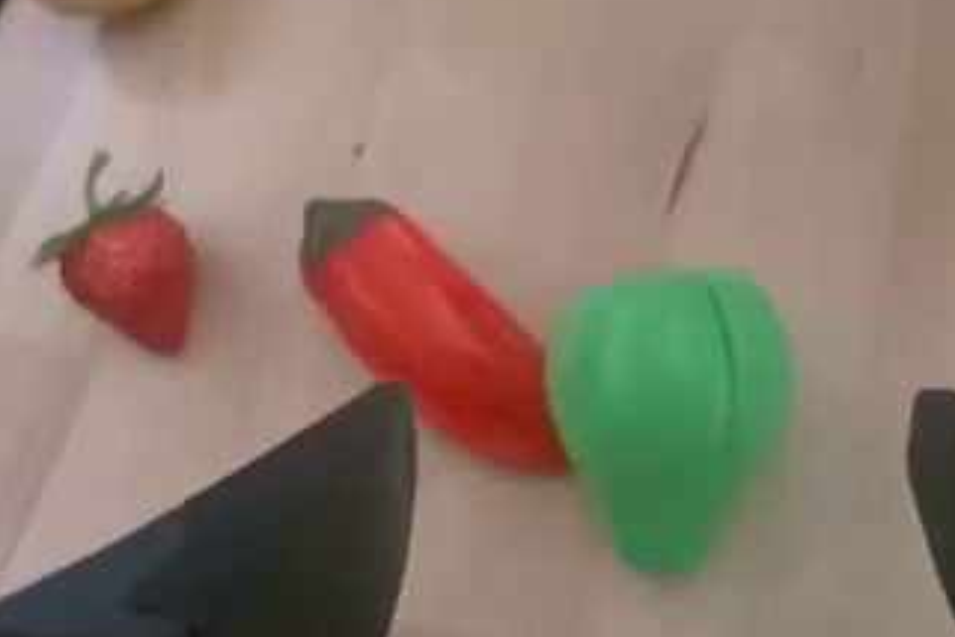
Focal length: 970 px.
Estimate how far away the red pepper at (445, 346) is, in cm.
21.8
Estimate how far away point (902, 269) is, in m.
0.225
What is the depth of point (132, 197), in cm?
27.1
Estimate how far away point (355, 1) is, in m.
0.286
